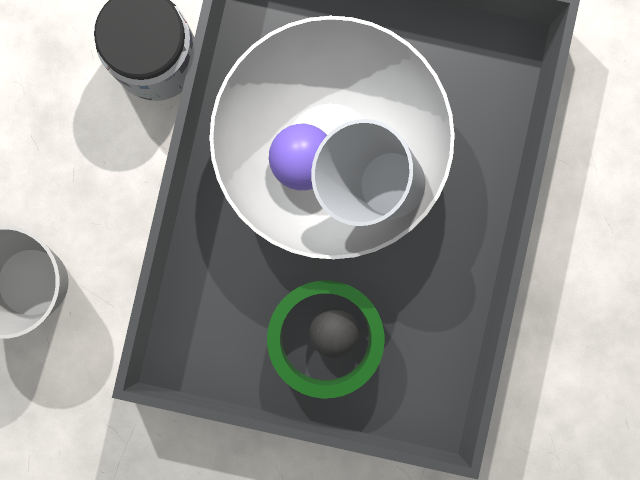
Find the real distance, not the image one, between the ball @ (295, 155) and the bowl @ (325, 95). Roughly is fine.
85 mm
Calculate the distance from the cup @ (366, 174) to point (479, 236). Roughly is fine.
118 mm
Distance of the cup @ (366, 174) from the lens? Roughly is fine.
855 mm
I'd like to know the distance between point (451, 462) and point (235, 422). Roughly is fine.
177 mm
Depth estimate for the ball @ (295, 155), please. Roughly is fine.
831 mm
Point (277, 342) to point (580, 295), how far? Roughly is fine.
272 mm
